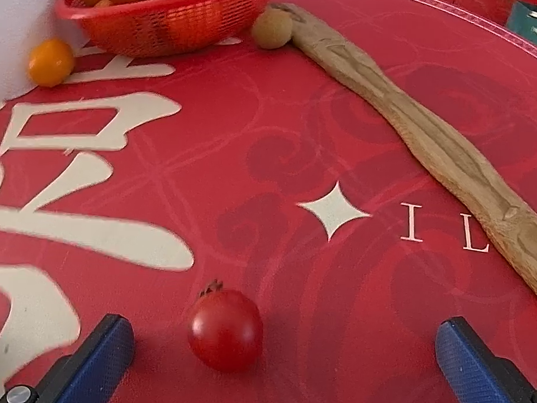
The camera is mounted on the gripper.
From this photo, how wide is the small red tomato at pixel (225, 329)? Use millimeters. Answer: 23mm
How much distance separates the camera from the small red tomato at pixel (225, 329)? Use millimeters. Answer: 94mm
